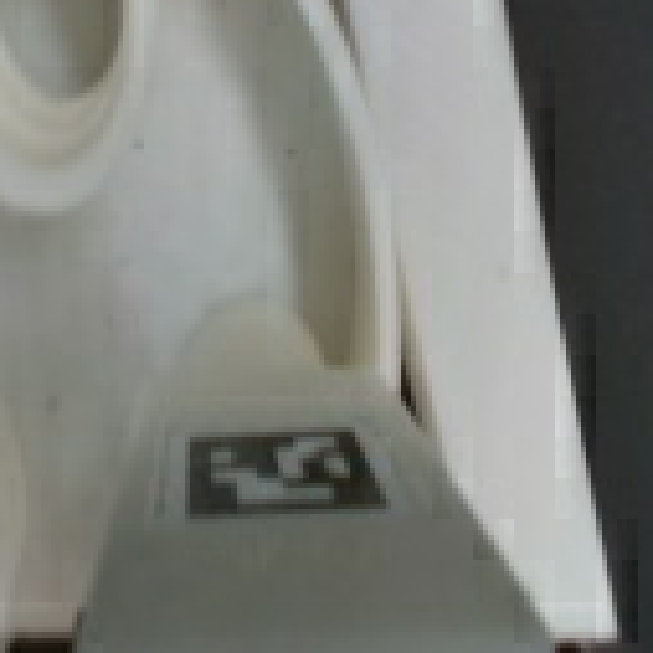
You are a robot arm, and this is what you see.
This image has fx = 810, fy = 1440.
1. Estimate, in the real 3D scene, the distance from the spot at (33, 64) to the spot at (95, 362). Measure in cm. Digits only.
3.1
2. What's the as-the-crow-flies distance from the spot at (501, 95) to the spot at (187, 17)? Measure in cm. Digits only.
4.9
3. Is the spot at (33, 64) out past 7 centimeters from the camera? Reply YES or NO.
YES
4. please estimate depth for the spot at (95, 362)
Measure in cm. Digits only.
13.9
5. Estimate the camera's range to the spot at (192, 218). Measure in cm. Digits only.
13.6
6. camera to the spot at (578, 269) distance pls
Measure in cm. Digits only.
16.1
